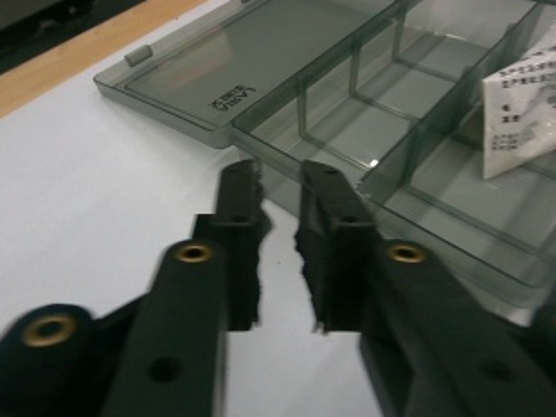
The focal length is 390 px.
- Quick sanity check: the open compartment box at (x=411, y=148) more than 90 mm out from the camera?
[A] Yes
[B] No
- A
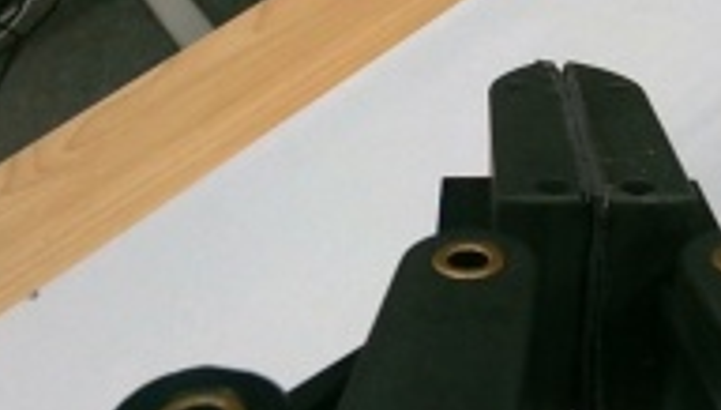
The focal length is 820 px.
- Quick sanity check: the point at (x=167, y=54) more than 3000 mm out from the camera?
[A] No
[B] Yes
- A
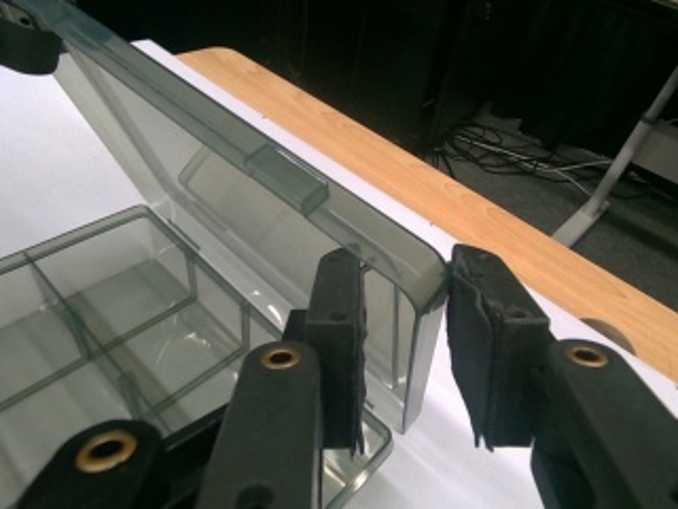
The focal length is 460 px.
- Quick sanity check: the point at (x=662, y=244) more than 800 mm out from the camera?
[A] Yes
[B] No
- A
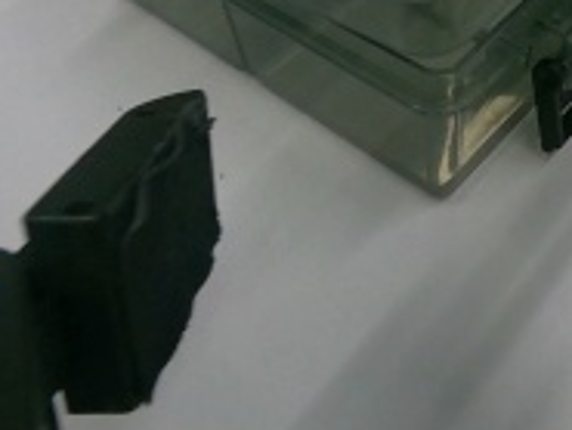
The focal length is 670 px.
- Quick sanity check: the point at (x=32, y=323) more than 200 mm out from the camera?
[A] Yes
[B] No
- B
